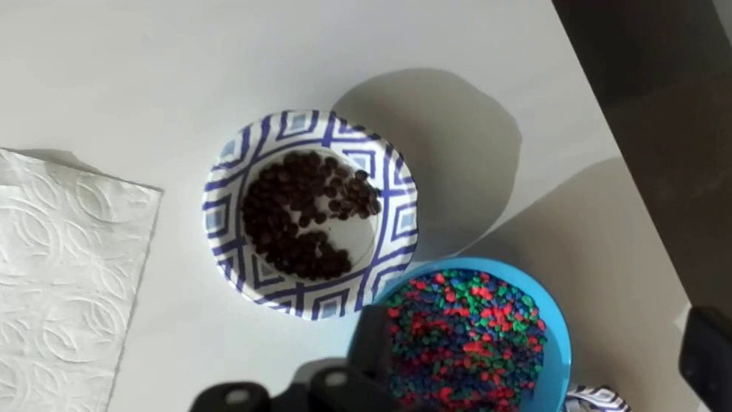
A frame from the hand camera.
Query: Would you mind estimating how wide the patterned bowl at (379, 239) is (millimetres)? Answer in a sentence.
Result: Width-wise, the patterned bowl at (379, 239) comes in at 149 millimetres.
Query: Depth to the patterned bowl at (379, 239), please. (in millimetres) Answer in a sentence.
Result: The camera sees the patterned bowl at (379, 239) at a depth of 429 millimetres.
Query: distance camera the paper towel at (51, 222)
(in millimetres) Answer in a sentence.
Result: Seen from the camera, the paper towel at (51, 222) lies at a depth of 372 millimetres.
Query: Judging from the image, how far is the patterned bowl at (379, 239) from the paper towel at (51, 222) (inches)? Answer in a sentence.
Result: The 3D distance between the patterned bowl at (379, 239) and the paper towel at (51, 222) comes to 8.9 inches.
